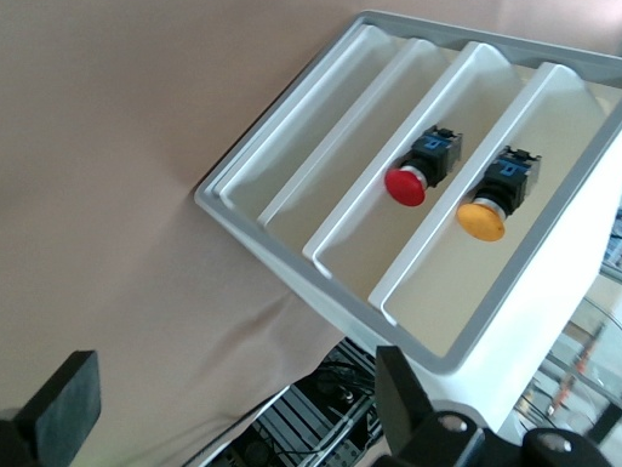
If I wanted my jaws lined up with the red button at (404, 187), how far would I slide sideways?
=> Estimate: 12.2 centimeters to the right.
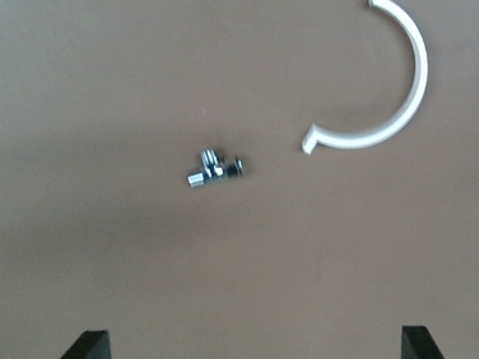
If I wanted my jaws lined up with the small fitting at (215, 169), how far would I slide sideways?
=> Estimate: 7.1 centimeters to the left.
